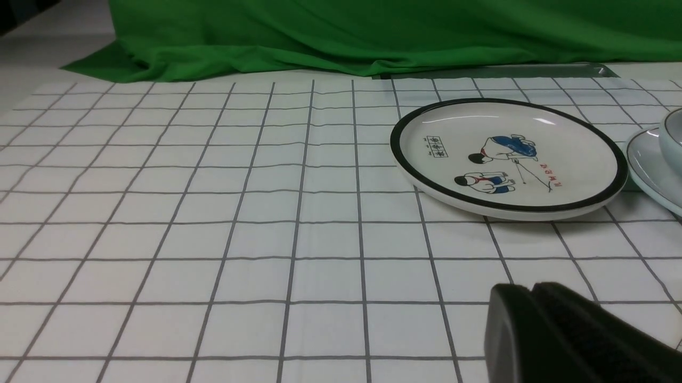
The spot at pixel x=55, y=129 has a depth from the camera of 18.6 inches.
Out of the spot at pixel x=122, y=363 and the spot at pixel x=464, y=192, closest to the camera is the spot at pixel x=122, y=363.
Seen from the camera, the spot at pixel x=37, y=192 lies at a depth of 15.2 inches.
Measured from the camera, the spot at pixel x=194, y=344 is 10.5 inches away.
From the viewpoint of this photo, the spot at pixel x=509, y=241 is 13.2 inches away.
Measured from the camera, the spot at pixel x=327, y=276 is 12.1 inches away.
